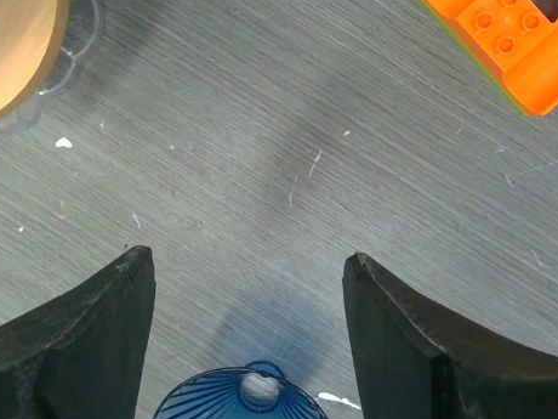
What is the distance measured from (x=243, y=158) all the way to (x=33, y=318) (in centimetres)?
22.5

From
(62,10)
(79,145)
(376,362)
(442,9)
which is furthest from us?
(79,145)

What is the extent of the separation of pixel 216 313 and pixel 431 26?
0.211 metres

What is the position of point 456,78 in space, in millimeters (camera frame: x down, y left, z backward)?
(-73, -99, -295)

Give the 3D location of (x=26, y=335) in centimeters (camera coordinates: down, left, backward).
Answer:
(2.1, 4.1, -8.4)

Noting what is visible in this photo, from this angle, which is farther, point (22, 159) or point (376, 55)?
point (22, 159)

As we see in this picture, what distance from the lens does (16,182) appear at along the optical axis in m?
0.323

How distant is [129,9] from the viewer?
0.300 meters

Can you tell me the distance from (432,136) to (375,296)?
212 mm

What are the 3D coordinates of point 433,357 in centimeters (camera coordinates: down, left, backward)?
(2.1, -2.2, -7.6)

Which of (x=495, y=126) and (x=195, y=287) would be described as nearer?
(x=495, y=126)

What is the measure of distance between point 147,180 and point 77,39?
0.093 m

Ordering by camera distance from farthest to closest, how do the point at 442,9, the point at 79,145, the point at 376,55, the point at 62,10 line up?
the point at 79,145
the point at 376,55
the point at 442,9
the point at 62,10

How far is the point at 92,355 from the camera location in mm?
93

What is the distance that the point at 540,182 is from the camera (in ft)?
0.990

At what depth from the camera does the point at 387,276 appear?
0.399 feet

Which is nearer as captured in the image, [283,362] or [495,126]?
[495,126]

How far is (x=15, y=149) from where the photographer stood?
12.56 inches

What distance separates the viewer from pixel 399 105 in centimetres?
30.0

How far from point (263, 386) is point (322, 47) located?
209 millimetres

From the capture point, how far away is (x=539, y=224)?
1.003 feet

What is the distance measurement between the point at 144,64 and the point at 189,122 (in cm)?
4.3

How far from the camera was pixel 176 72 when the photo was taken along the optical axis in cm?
30.5
